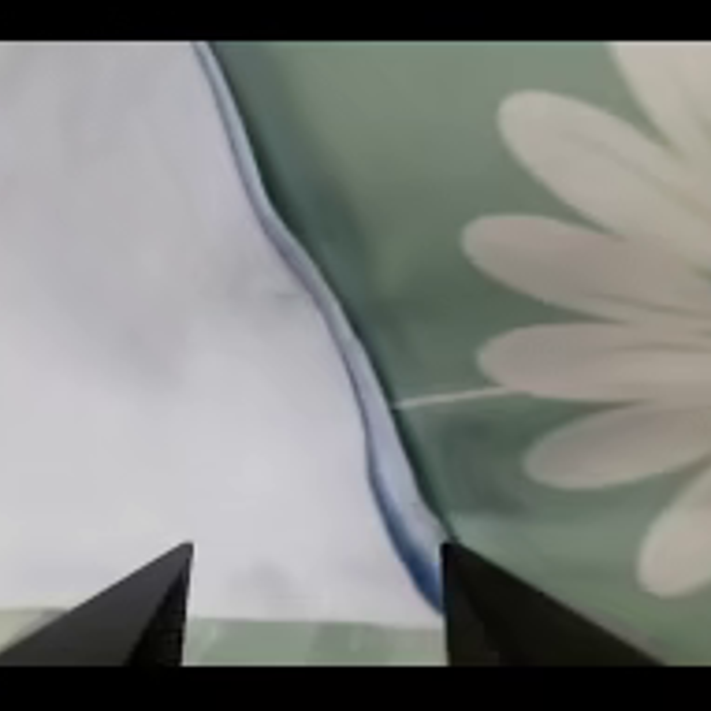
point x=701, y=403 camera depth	15.2 centimetres
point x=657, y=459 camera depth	16.2 centimetres
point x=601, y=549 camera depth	17.7 centimetres
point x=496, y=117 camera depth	14.1 centimetres
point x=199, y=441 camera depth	21.4 centimetres
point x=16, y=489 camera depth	26.0 centimetres
